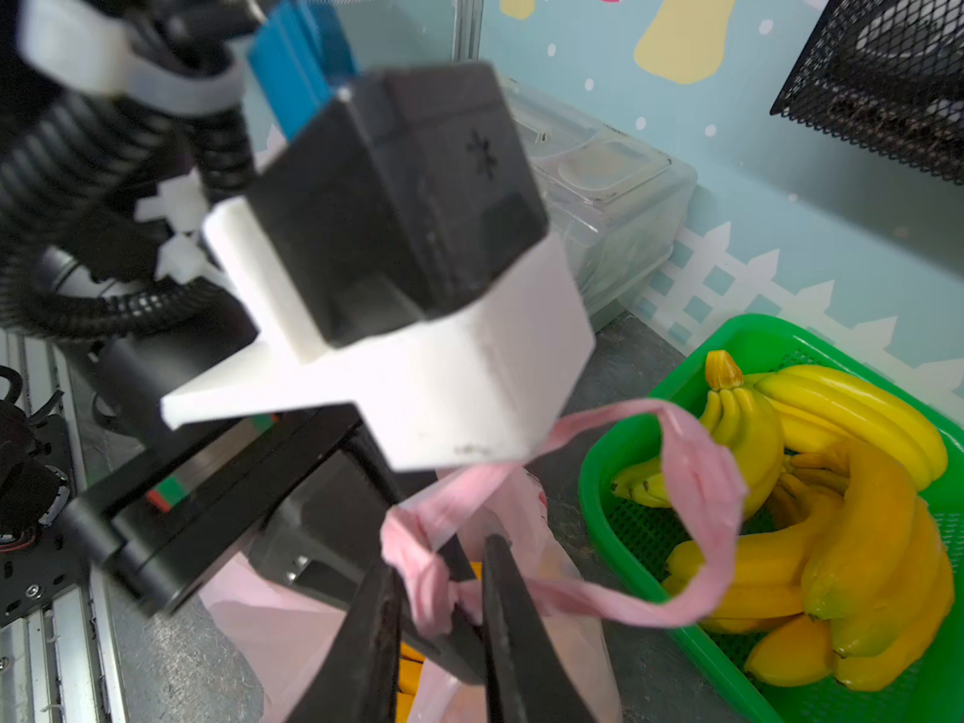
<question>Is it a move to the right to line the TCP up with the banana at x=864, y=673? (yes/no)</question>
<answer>Yes</answer>
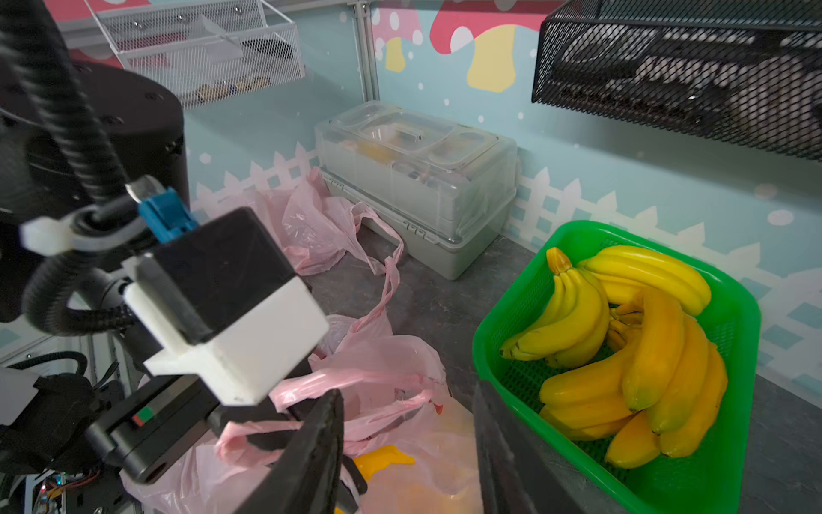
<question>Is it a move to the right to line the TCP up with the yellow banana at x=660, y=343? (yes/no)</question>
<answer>Yes</answer>
